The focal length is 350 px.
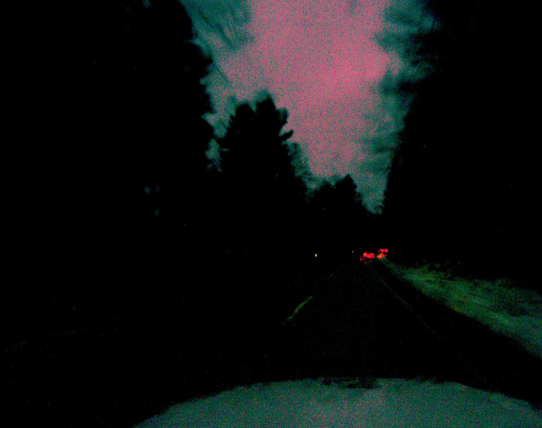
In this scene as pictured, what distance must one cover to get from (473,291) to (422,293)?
222 cm

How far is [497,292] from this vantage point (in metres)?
9.59

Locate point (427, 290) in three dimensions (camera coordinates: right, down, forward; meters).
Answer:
(5.47, 2.56, 10.78)

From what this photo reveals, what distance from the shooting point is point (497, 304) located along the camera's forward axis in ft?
26.3

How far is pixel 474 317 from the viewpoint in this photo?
20.7 ft

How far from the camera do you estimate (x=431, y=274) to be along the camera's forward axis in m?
17.5

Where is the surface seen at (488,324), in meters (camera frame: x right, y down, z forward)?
(4.34, 2.12, 5.89)

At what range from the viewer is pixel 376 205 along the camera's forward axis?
5189cm

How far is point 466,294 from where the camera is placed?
10193 mm

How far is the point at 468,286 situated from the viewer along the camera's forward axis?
1154cm

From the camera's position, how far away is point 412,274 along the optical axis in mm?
18863

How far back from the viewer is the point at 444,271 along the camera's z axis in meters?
17.1

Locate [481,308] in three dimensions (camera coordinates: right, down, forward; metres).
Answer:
(4.92, 2.13, 6.97)
